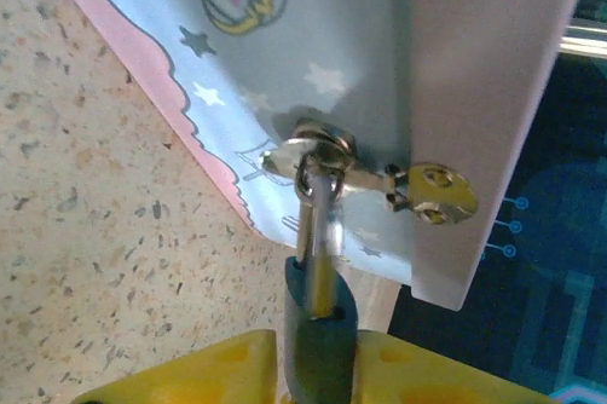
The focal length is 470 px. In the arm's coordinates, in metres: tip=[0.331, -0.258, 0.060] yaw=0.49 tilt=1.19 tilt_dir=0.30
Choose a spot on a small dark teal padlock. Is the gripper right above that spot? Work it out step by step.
Small dark teal padlock: at (319, 316)
Where the gripper would land: (117, 281)
Error right in the picture ≈ -0.002 m
Error up in the picture ≈ 0.016 m (measured in the arm's xy plane; from this camera angle, the point appears below the landing spot)
Picture right, in the arm's axes = (cos(yaw), sin(yaw)) = (cos(0.49), sin(0.49)) = (0.882, 0.471)
Picture up, in the arm's axes = (-sin(yaw), cos(yaw)) = (-0.471, 0.882)
Move = error right * picture right + error up * picture up = -0.002 * (0.882, 0.471) + 0.016 * (-0.471, 0.882) = (-0.009, 0.013) m
Goal = tip + move = (0.331, -0.258) + (-0.009, 0.013) = (0.322, -0.245) m
Distance to move = sqrt((-0.009)^2 + 0.013^2) = 0.016 m
Lined up (within 0.02 m)? 0.016 < 0.02, so yes
